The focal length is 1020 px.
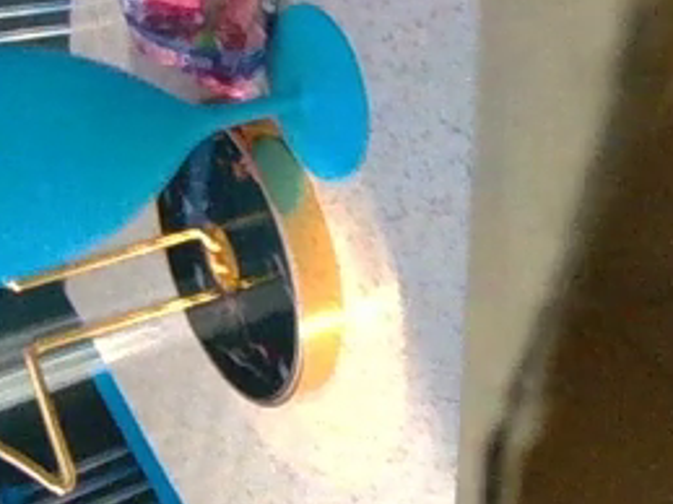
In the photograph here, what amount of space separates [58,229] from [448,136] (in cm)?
13.5

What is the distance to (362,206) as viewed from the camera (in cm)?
42.1

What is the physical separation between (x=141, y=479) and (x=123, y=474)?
0.050ft

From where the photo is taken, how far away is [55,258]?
1.183 feet

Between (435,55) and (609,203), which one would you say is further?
(435,55)

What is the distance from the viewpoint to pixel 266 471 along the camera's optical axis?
59.8 cm

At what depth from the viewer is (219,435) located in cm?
64.9

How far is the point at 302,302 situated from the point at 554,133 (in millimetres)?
174

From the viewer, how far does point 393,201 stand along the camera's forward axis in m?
0.400

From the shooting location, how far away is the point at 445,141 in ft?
1.179

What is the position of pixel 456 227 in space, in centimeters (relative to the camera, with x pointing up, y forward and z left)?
(0.9, 36.8, -4.4)

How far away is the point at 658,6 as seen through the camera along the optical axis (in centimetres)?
25.6

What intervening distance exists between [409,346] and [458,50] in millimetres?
136

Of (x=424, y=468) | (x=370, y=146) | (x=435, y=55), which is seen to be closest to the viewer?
(x=435, y=55)

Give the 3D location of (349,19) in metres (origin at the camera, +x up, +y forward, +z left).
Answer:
(0.089, 0.388, -0.006)

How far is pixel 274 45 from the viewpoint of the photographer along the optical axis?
0.435 meters

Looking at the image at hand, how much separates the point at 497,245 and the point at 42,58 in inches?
6.58

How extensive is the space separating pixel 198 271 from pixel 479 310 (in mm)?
206

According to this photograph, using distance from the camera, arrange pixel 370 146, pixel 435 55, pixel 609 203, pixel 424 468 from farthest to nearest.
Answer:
pixel 424 468, pixel 370 146, pixel 435 55, pixel 609 203

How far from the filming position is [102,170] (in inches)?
13.86

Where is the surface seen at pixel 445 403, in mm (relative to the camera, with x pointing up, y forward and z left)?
(-61, 410, -45)
